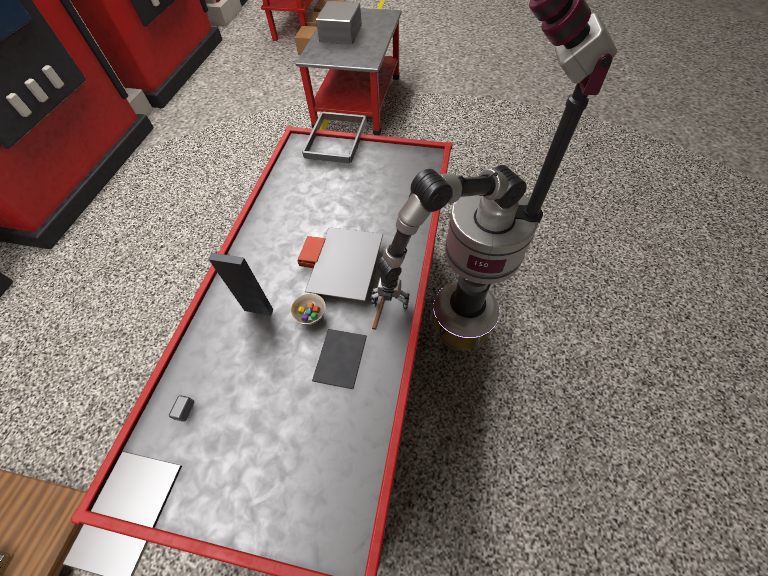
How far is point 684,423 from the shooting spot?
210.9 cm

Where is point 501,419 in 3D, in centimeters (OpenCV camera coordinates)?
(66.2, 74.1, 215.4)

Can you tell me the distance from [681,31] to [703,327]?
4.026 meters

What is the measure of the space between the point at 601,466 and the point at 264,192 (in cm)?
226.8

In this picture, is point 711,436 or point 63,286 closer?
point 711,436

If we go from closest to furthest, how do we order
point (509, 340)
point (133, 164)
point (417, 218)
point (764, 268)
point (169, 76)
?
point (417, 218), point (509, 340), point (764, 268), point (133, 164), point (169, 76)

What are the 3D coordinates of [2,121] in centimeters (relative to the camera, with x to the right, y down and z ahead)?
(-249.3, -108.8, 249.9)

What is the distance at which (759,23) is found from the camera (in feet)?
14.568

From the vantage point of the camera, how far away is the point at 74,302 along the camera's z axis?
2.679m

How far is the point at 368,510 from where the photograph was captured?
3.910 feet

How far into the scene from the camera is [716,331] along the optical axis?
2.395 m

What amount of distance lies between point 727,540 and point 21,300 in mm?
4431

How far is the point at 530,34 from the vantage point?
4487 millimetres

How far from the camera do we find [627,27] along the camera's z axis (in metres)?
4.497

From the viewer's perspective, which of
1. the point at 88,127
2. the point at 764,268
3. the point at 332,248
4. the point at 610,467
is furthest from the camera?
the point at 88,127

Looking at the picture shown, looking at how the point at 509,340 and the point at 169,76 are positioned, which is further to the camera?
the point at 169,76

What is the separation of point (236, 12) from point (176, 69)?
1626mm

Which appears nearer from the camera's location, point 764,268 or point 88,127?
point 764,268

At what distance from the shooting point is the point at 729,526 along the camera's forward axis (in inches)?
72.79

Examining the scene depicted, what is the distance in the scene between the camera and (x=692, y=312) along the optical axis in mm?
2472

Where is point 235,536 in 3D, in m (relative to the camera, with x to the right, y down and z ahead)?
(-0.453, 0.758, 1.167)

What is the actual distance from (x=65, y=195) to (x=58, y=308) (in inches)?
38.89

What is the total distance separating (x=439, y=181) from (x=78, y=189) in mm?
3324
